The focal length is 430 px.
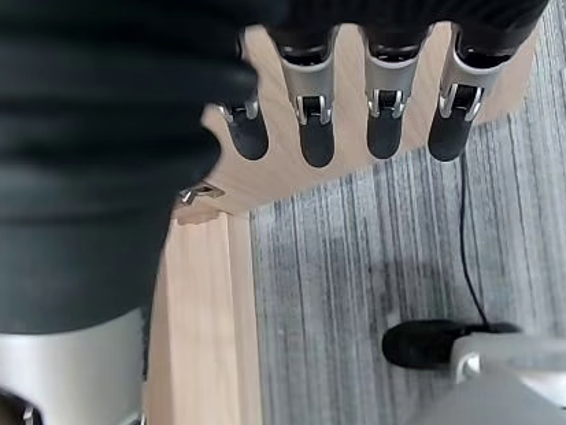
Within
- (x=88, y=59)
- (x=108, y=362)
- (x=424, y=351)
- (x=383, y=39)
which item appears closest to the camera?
(x=88, y=59)

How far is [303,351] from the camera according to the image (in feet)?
2.056

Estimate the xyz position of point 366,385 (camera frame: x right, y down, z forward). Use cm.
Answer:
(11.8, 24.5, 58.5)

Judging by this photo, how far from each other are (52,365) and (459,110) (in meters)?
0.144

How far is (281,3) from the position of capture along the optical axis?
0.063 meters

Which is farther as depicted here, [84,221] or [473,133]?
[473,133]

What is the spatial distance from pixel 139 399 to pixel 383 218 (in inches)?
22.16

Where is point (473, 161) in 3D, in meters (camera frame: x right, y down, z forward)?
(0.258, -0.069, 0.584)

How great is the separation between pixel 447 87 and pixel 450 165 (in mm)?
483

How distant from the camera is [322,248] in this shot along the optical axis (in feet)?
2.109

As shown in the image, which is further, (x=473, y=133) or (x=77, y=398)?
(x=473, y=133)

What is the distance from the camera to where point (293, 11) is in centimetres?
7.6

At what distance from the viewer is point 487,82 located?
13.9 cm

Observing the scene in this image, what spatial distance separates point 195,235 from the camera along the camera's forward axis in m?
0.647

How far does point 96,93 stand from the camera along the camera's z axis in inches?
1.87

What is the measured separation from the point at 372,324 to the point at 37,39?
1.968 feet

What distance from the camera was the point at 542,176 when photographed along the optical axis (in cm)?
55.0

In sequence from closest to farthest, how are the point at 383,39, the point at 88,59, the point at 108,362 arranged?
the point at 88,59
the point at 108,362
the point at 383,39

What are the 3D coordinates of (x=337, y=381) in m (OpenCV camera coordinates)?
(0.079, 0.245, 0.601)

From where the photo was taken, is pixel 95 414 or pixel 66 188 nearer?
pixel 66 188

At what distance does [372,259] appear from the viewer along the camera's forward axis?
2.010 feet

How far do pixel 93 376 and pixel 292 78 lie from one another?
10.4cm

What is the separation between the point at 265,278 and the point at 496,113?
394 mm
